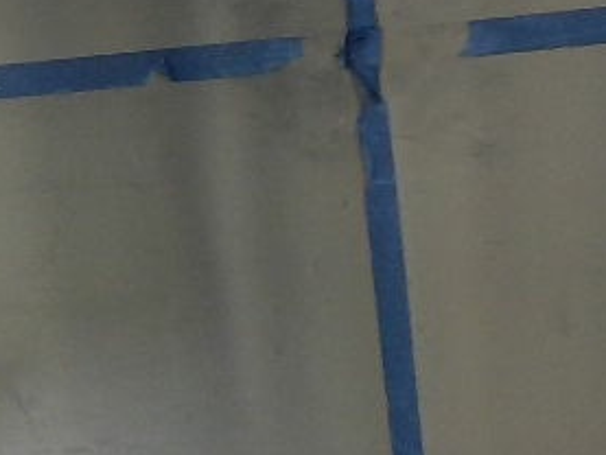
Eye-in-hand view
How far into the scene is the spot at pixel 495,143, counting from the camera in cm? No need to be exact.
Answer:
Looks like 29 cm.
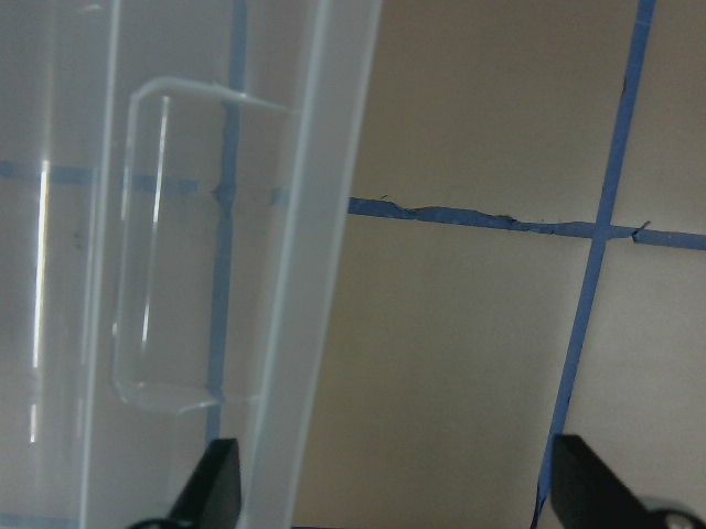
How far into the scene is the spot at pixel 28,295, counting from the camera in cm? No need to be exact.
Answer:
Looks like 31 cm.
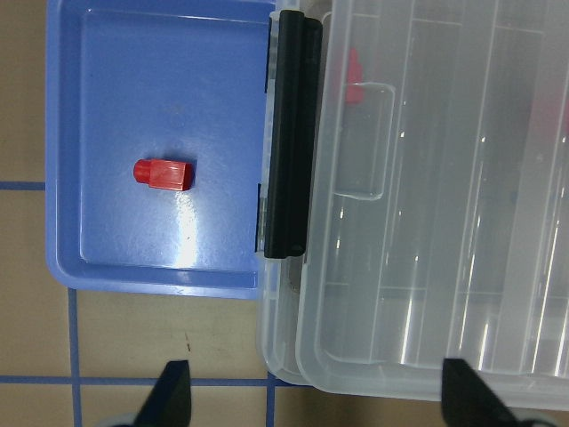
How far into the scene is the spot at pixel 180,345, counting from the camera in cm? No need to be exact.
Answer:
Looks like 50 cm.
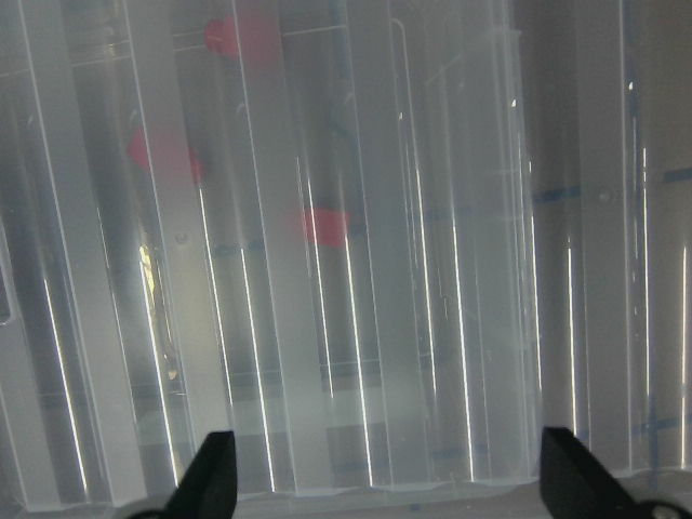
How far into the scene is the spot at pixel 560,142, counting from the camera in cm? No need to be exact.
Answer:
Looks like 45 cm.
